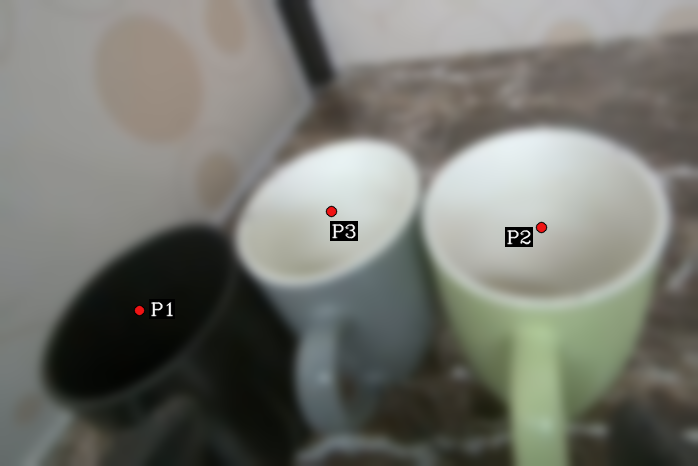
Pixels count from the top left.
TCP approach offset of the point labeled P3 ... 127 mm
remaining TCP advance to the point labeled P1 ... 95 mm
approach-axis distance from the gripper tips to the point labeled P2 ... 103 mm
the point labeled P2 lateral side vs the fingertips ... right
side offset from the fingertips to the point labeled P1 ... left by 127 mm
